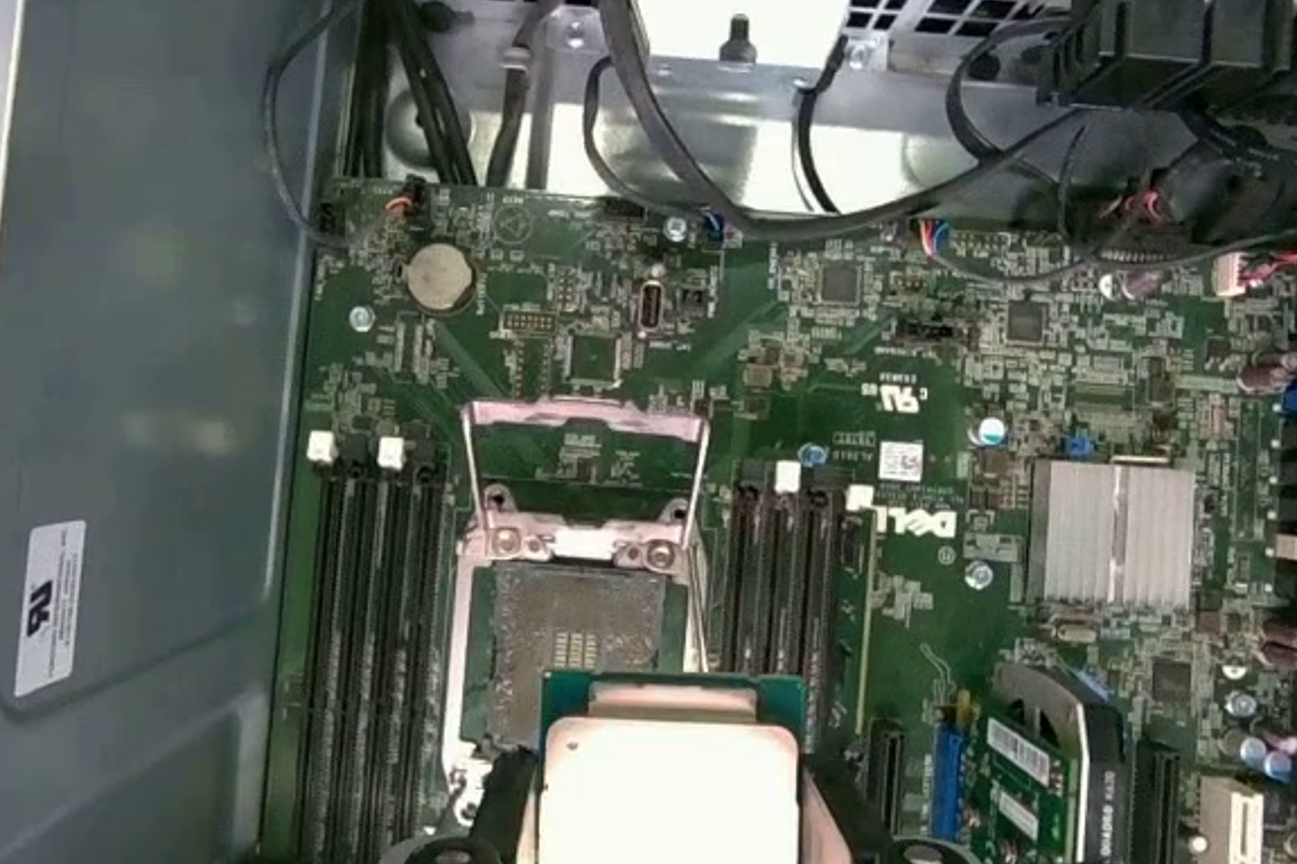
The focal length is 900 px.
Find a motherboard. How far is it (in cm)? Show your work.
Location: (973, 508)
Endpoints: (288, 527), (1272, 591)
Apparent size = √((1272 − 288)² + (591 − 527)²) = 986 px
Physical size ≈ 30.2 cm
Depth = focal length × physical size / apparent size = 900 × 30.2 / 986 = 27.6 cm
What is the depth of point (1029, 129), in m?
0.29
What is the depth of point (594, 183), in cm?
29.2
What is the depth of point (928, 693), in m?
0.27
